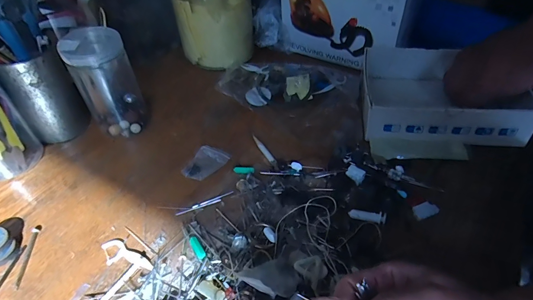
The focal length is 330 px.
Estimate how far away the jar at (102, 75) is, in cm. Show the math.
Edges: (80, 27), (137, 133)
Real span ≈ 15.1 cm
Apparent span = √((137 - 80)² + (133 - 27)²) = 120 px
Depth = focal length × real span / apparent span = 330 × 15.1 / 120 = 41.5 cm
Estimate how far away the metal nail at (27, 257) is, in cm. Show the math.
Edges: (39, 224), (15, 288)
Real span ≈ 6.5 cm
Apparent span = √((39 - 15)² + (288 - 224)²) = 68 px
Depth = focal length × real span / apparent span = 330 × 6.5 / 68 = 31.5 cm
